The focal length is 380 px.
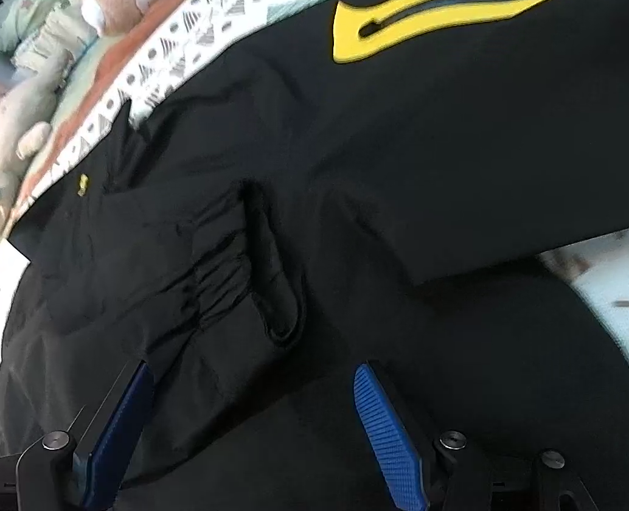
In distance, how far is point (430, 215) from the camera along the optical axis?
12.2 centimetres

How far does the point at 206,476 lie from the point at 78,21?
51.56 inches

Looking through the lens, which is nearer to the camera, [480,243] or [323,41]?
[480,243]

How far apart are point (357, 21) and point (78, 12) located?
121.8 cm

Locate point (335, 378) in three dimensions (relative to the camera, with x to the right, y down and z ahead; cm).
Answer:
(0.9, 4.5, 13.7)

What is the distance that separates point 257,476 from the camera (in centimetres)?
13.5

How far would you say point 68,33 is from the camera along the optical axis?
0.870 m

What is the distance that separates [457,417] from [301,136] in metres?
0.137

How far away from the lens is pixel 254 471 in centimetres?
13.7

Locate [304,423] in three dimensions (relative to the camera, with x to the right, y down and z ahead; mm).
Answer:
(-2, 64, 137)

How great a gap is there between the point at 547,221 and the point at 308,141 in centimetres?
11.1

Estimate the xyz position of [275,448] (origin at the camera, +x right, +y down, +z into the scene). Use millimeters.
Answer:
(-13, 76, 137)

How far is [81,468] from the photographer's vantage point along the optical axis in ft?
0.189

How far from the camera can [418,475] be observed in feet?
0.220

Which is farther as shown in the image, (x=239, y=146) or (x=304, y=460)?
(x=239, y=146)

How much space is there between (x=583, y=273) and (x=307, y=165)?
12.2 centimetres

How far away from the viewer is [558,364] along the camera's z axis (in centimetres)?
10.5

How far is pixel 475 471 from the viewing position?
6.5 centimetres

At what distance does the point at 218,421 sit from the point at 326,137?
131 millimetres

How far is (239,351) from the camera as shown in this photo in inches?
5.54
